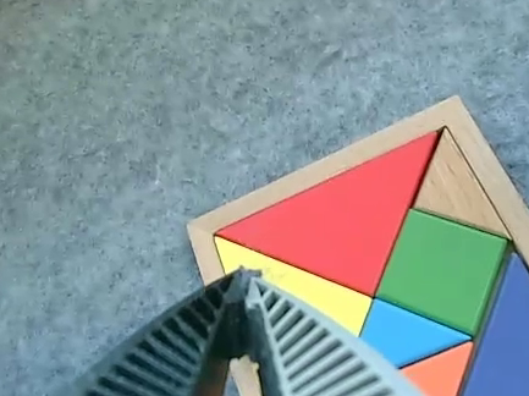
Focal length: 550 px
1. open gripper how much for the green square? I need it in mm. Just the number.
35
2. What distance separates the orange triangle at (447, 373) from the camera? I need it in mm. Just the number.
186
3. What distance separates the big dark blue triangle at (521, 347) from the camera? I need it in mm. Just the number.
183
